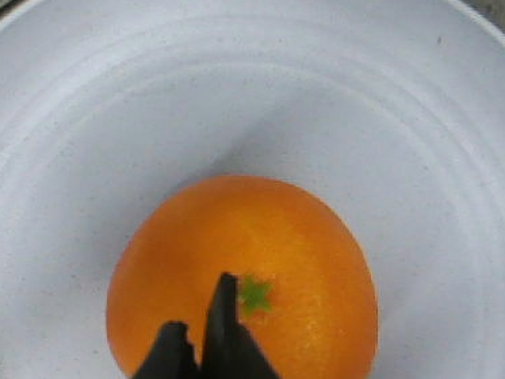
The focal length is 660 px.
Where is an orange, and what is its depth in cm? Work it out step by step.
Position in the image: (261, 230)
Edges: (121, 258), (377, 318)
Apparent size = √((377 - 121)² + (318 - 258)²) = 263 px
Actual size ≈ 7.1 cm
Distance = focal length × actual size / apparent size = 660 × 7.1 / 263 = 17.8 cm
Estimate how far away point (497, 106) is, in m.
0.211
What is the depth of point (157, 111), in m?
0.234
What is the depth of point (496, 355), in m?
0.219
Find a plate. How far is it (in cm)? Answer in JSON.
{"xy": [310, 65], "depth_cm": 23.0}
